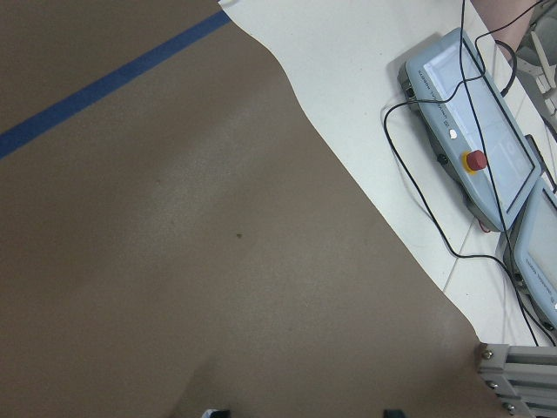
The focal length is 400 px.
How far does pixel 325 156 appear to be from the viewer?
0.33 metres

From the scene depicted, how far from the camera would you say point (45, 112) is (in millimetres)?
214

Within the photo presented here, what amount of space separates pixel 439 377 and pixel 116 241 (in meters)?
0.28

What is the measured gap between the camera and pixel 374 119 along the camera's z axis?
1.780ft

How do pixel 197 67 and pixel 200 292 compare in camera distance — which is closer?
pixel 200 292

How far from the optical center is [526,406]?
35.5 cm

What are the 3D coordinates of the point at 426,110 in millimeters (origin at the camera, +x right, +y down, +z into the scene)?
(208, -143, 571)

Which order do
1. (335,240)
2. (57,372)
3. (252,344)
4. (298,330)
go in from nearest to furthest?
(57,372) < (252,344) < (298,330) < (335,240)

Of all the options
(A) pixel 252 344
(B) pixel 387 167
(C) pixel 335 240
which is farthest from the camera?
(B) pixel 387 167

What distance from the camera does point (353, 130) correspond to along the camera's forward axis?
514mm

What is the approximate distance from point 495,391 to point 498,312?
0.27 meters

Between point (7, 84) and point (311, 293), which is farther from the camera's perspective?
point (311, 293)

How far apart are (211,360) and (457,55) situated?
612 millimetres

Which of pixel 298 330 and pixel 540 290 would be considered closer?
pixel 298 330

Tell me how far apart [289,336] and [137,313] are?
0.331 feet

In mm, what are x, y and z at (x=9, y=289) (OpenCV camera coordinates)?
(-125, 36, 187)

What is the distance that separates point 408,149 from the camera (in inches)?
22.46

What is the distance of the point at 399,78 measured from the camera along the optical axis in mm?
593

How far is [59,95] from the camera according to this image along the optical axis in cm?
21.9

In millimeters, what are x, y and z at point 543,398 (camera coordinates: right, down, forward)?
(221, 156, 336)

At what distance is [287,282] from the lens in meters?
0.28

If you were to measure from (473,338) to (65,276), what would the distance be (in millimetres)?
347

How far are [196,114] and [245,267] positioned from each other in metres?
0.10
